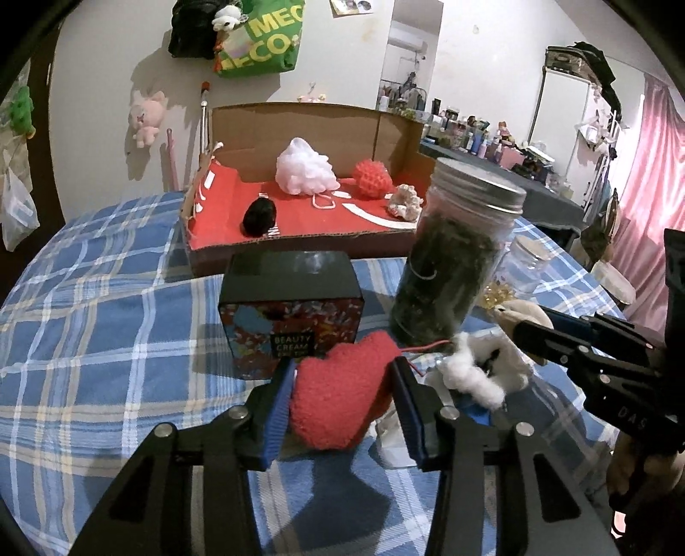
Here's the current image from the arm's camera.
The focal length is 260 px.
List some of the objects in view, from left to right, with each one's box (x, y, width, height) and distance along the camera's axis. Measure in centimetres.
red cardboard box: [181, 103, 254, 173], 34.1 cm
red pom-pom ball: [352, 160, 43, 39], 36.6 cm
glass jar: [390, 158, 136, 188], 11.8 cm
white fluffy scrunchie: [438, 328, 96, 82], 14.0 cm
glass jar: [452, 122, 15, 27], 103.5 cm
glass jar: [478, 236, 74, 74], 18.7 cm

